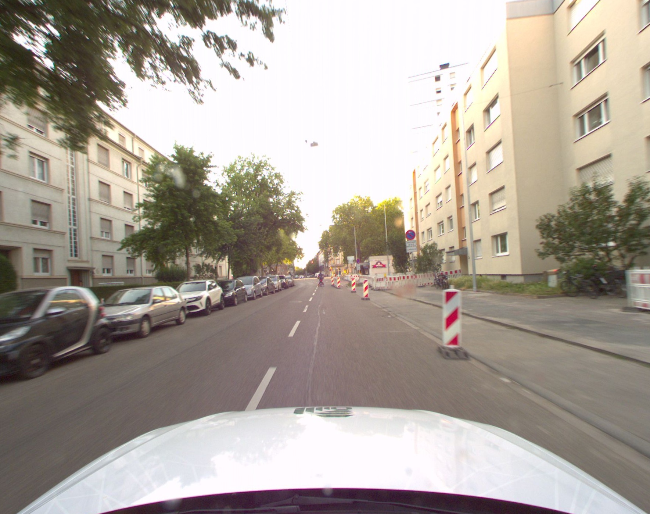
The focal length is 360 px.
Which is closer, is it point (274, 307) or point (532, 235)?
point (274, 307)

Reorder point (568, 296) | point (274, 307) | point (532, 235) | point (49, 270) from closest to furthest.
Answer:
point (568, 296) < point (274, 307) < point (532, 235) < point (49, 270)

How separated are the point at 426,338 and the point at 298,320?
4730mm

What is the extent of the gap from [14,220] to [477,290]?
26770mm

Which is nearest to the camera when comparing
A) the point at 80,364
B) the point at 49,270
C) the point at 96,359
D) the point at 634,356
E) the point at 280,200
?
the point at 634,356

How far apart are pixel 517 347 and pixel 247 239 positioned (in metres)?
30.5

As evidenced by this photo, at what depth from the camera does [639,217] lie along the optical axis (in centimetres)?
1343

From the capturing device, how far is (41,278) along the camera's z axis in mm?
22062

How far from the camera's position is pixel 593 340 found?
6.53 m

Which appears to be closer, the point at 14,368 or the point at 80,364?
the point at 14,368

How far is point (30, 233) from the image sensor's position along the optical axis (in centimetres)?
2156

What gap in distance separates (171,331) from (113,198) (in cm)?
2564

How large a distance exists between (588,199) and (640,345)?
1117 centimetres

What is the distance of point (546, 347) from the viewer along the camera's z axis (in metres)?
6.43

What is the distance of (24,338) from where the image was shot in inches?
225

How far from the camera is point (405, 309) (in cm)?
1429

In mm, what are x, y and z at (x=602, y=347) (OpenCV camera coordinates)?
(4636, 1499, 6012)

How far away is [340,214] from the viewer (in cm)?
7347

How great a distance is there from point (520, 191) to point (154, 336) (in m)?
19.5

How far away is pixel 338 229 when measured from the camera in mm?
77341

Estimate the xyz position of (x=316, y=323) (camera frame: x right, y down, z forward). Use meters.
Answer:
(-0.27, 2.03, 10.85)

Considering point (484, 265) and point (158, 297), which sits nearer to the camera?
point (158, 297)

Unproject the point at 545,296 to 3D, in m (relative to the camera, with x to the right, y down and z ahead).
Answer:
(8.67, 1.56, 14.17)
